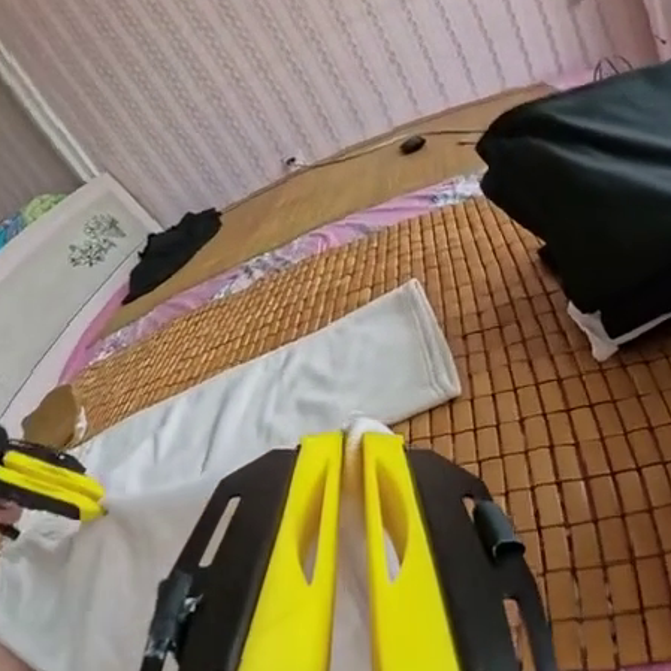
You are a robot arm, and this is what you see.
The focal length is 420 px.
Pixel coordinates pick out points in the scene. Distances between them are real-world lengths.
Measure pixel (x=449, y=626) to pixel (x=120, y=171), straight line. Answer in a sentence.
Answer:
Between pixel (x=449, y=626) and pixel (x=120, y=171), the distance is 105.7 inches.
Which would the camera see as farther away: pixel (x=299, y=251) or pixel (x=120, y=171)? Answer in a sentence.
Answer:
Of pixel (x=299, y=251) and pixel (x=120, y=171), the camera is farther from pixel (x=120, y=171).
Please compare pixel (x=281, y=422) and pixel (x=339, y=144) and say which is nearer to the camera. Answer in a sentence.
Answer:
Looking at pixel (x=281, y=422) and pixel (x=339, y=144), what sits nearer the lens is pixel (x=281, y=422).
